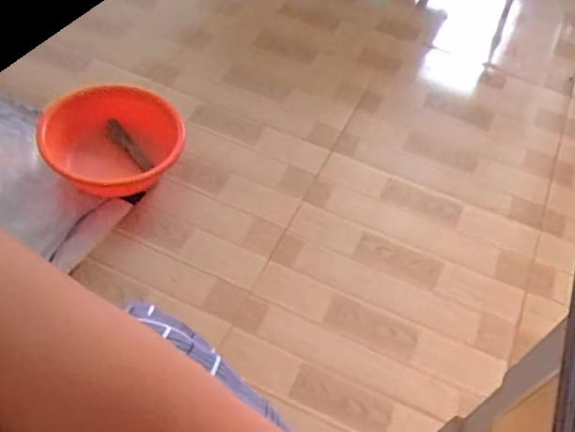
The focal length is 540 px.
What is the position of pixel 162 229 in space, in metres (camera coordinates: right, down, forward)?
(-0.328, 0.036, 1.426)

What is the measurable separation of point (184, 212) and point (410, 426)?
764 mm

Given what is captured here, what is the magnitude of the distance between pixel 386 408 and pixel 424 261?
1.338 ft

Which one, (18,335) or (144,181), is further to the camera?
(144,181)

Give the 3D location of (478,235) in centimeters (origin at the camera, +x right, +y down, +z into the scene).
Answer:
(50.7, 5.1, 144.5)

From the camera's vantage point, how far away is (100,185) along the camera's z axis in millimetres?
1359

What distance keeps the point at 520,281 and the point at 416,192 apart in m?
0.365

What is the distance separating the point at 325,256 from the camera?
1.386 m

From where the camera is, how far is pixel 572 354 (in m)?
0.471

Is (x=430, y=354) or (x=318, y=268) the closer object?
(x=430, y=354)

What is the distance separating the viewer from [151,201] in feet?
4.785

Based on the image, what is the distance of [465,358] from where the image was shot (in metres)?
1.239

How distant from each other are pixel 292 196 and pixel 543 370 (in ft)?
3.335

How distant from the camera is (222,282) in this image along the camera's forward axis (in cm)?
133.3

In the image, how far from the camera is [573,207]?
5.122 ft

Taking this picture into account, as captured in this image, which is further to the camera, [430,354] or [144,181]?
[144,181]

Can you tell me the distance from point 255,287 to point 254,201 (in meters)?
0.296

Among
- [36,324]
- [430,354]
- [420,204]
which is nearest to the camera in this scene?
[36,324]

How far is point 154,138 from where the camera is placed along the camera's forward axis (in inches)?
59.10

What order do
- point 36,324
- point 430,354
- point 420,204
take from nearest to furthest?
point 36,324 → point 430,354 → point 420,204

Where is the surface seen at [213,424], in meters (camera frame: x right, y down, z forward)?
(-0.039, 0.110, 0.288)

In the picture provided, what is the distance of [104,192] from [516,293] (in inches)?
41.91

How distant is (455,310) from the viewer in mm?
1322
